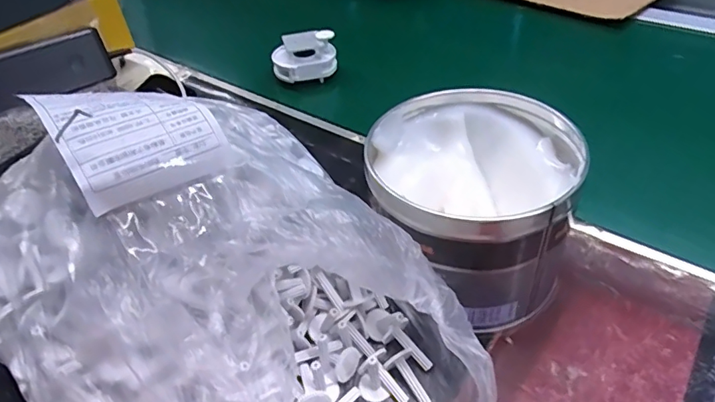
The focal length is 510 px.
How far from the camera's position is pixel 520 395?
0.944 feet

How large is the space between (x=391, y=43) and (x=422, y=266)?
27.65 inches

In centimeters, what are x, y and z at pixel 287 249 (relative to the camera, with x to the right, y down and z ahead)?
(-3.5, 2.4, 25.1)

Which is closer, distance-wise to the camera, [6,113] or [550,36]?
[6,113]

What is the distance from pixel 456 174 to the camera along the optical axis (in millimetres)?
340

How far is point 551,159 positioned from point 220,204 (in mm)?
206

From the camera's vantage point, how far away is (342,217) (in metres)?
0.251

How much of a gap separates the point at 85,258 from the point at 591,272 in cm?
30.9

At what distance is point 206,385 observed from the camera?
24.5 centimetres

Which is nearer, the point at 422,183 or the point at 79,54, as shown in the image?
the point at 422,183

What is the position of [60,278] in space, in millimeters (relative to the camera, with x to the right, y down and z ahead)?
(-150, 39, 255)

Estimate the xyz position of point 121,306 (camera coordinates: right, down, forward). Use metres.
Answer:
(-0.109, 0.049, 0.233)

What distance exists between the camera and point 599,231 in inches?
14.87

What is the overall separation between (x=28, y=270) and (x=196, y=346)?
3.98 inches

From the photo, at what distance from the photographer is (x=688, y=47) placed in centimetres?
63.8

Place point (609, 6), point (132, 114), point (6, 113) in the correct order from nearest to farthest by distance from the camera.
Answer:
point (132, 114), point (6, 113), point (609, 6)

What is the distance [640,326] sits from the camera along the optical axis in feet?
1.035

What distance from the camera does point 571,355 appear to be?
0.303 m

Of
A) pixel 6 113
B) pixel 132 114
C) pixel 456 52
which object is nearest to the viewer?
pixel 132 114

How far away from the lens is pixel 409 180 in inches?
12.80

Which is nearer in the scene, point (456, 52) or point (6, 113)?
point (6, 113)

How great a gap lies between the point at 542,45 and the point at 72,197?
63.1cm

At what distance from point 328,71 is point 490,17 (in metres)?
0.317
